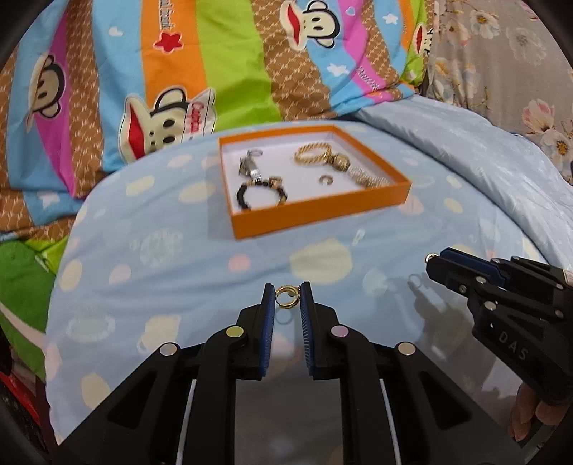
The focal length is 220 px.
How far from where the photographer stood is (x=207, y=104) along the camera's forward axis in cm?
37.8

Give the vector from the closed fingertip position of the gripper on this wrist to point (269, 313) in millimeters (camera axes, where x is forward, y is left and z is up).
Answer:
(-35, 7, -2)

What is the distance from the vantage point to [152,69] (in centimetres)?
28.4

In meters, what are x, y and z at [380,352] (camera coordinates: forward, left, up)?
(0.070, -0.036, -0.046)

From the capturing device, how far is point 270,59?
1.342 ft

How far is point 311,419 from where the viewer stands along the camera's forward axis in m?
0.099

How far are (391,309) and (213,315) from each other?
137 millimetres

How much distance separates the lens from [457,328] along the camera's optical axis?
5.14 inches

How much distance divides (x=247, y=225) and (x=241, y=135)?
20.4 centimetres

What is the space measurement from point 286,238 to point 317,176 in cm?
12.1

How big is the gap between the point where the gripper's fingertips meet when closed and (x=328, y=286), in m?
0.052

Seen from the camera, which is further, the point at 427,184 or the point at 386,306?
the point at 427,184

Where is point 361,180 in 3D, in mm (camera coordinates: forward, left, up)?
(267, -96, 67)

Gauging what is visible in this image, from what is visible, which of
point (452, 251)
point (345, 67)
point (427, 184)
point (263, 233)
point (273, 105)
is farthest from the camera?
point (345, 67)

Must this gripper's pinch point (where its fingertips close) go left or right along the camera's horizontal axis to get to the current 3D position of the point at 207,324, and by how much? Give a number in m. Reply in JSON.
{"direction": "left", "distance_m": 0.057}

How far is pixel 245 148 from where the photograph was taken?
34.0 centimetres

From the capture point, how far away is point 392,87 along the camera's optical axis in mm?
583

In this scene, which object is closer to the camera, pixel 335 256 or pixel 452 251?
pixel 452 251

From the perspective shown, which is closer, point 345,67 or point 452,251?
point 452,251

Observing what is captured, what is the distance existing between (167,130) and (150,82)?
114 millimetres

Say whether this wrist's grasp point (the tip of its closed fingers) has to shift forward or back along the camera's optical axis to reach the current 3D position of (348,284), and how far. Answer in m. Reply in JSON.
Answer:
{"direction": "forward", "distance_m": 0.039}

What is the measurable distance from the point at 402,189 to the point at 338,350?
0.703 ft

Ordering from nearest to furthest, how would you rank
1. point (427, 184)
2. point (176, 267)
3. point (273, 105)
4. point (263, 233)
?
point (176, 267) < point (263, 233) < point (427, 184) < point (273, 105)

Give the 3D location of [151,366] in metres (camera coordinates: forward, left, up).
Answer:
(0.054, 0.046, -0.046)

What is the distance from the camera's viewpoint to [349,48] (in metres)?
0.475

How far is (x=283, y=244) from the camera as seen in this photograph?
20.0cm

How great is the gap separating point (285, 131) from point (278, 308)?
29.5 centimetres
